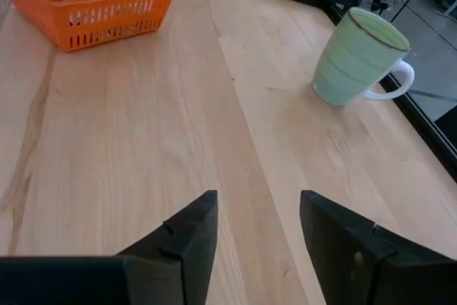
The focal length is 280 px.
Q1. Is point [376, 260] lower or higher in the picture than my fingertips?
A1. Lower

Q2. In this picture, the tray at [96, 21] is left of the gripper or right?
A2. Left

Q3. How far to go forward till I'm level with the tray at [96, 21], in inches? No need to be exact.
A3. 8 inches

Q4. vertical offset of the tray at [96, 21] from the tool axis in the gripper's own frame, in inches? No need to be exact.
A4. 3 inches up

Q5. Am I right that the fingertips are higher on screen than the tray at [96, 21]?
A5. No

